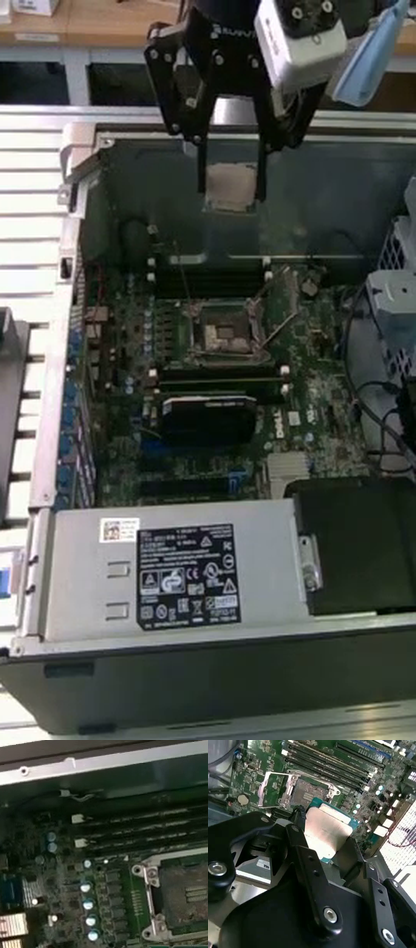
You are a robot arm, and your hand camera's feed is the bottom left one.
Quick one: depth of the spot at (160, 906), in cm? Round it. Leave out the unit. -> 34
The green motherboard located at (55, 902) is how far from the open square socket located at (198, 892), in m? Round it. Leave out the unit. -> 0.12
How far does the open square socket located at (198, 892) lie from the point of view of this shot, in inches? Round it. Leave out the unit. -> 13
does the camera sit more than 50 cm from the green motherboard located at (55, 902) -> No
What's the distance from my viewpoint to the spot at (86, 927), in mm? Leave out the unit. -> 347
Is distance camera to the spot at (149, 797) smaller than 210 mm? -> No
